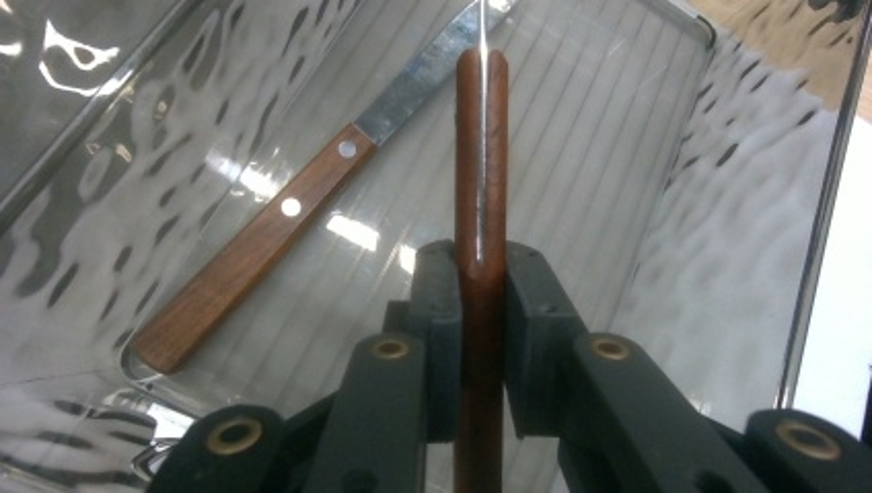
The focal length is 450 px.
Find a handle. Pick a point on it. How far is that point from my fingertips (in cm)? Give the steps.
Where the fingertips would meet: pixel (470, 272), depth ~ 11.2 cm
Handle: pixel (184, 323), depth ~ 13.3 cm
Ahead = object depth - fingertip depth = 13.3 - 11.2 = 2.1 cm
Right of the fingertips ~ -8.4 cm
Down from the fingertips ~ 1.6 cm
Distance = sqrt(ahead**2 + right**2 + down**2) = sqrt(2.1**2 + (-8.4)**2 + 1.6**2) = 8.8 cm
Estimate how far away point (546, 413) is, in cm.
7.4
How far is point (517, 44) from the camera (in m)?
0.19
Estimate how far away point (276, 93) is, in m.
0.17
